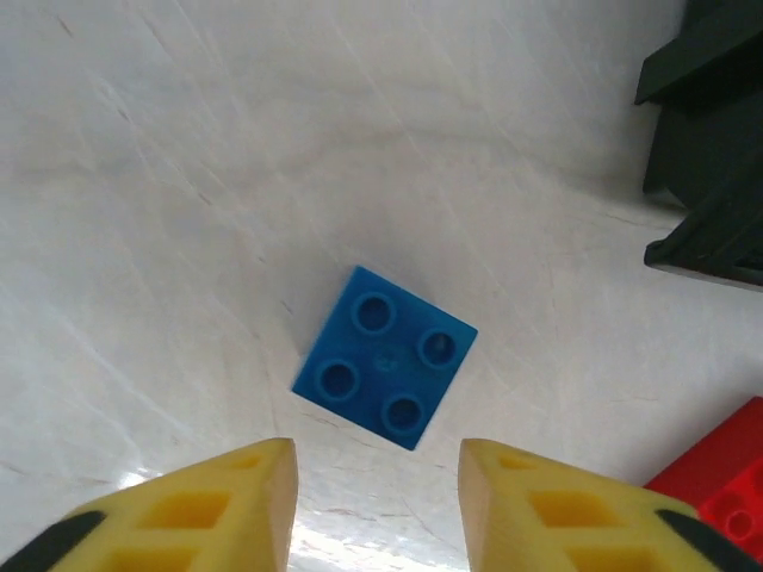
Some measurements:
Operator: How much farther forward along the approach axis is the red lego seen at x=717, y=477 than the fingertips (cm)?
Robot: 3.2 cm
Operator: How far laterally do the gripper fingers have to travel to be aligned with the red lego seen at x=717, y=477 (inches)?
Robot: right by 4.0 in
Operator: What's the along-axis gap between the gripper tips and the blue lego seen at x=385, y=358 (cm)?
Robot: 2.0 cm
